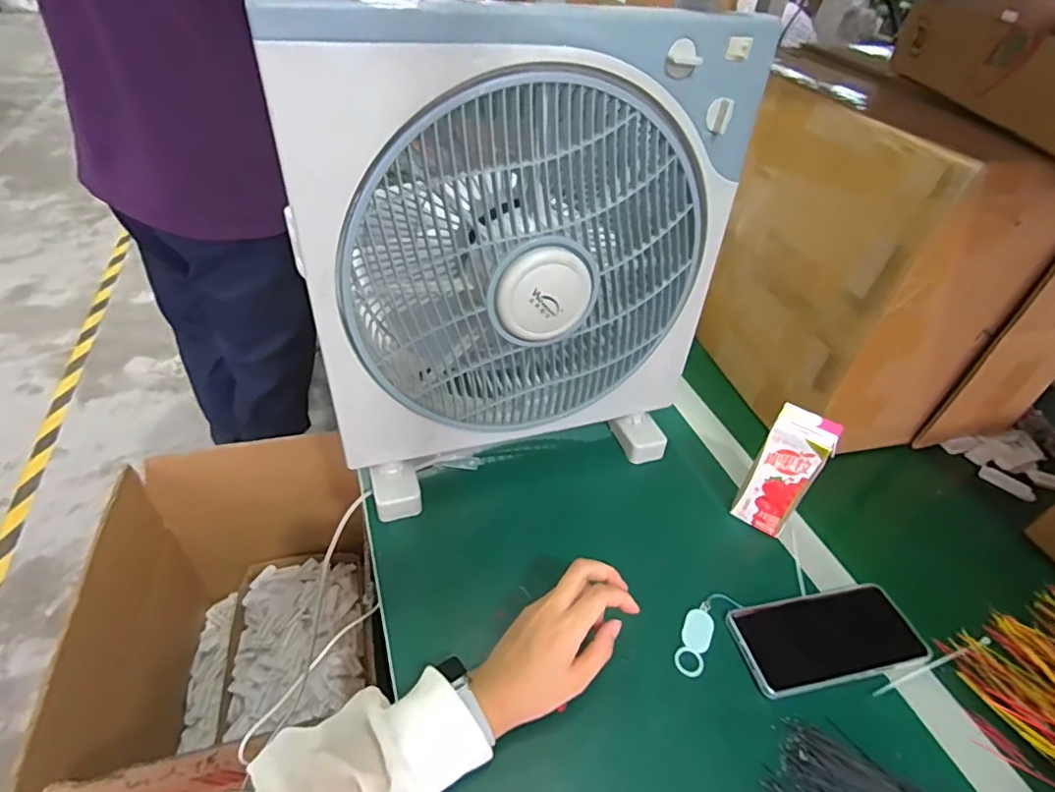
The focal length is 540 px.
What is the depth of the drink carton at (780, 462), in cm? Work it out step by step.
Opposite edges: (817, 414), (756, 529)
Actual size ≈ 12.8 cm
Apparent size = √((817 - 756)² + (529 - 414)²) = 130 px
Distance = focal length × actual size / apparent size = 540 × 12.8 / 130 = 53.2 cm
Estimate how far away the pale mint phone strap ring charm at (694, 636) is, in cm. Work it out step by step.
Opposite edges: (706, 602), (686, 676)
Actual size ≈ 6.8 cm
Apparent size = √((706 - 686)² + (676 - 602)²) = 77 px
Distance = focal length × actual size / apparent size = 540 × 6.8 / 77 = 47.7 cm
